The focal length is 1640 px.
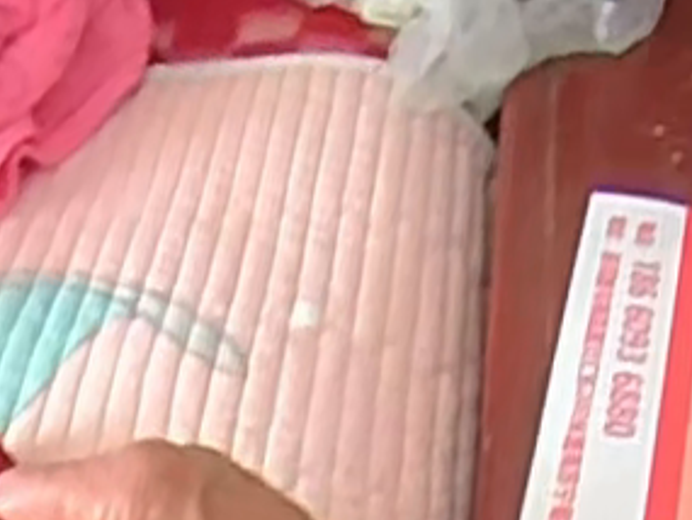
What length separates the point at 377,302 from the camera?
1.740ft

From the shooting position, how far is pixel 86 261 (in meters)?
0.56

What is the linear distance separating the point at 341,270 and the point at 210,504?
0.17m

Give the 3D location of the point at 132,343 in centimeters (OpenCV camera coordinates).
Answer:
(-6.7, 2.6, 52.0)

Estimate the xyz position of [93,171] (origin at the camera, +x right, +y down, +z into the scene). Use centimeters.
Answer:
(-9.3, -3.3, 60.6)

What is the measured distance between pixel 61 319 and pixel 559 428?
0.554 ft

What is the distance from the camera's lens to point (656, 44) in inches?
24.94

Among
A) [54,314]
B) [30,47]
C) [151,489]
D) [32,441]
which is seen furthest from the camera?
[30,47]

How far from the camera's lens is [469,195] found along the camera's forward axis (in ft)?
2.02

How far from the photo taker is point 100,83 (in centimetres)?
65.2

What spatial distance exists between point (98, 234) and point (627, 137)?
0.20m

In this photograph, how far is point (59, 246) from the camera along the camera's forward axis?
573 mm

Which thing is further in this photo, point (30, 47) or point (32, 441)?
point (30, 47)

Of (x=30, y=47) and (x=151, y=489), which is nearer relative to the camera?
(x=151, y=489)

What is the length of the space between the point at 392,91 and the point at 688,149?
0.367ft

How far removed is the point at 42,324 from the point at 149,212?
0.06 m

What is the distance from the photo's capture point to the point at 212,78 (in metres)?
0.64

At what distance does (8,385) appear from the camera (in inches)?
20.27

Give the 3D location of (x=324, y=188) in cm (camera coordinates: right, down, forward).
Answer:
(-0.8, -2.5, 57.8)

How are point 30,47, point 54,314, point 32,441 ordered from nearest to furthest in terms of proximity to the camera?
point 32,441 < point 54,314 < point 30,47

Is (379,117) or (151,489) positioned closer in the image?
(151,489)

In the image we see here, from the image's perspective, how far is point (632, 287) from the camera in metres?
0.52

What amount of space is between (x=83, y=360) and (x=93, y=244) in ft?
0.22
